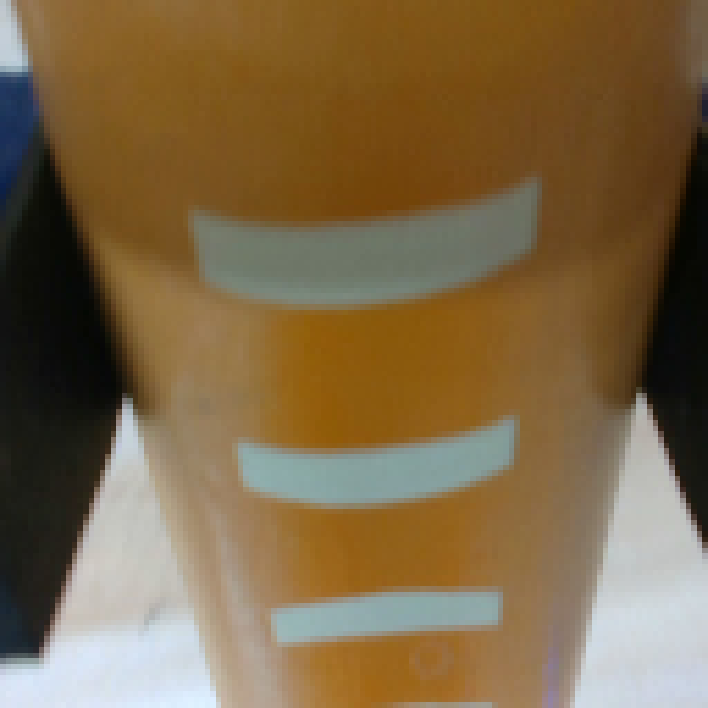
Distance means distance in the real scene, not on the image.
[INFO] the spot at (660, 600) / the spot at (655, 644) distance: 13 mm
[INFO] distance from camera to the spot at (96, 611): 145 mm
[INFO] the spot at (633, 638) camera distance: 155 mm
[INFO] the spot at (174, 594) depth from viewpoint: 142 mm
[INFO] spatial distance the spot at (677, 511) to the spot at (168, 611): 104 mm
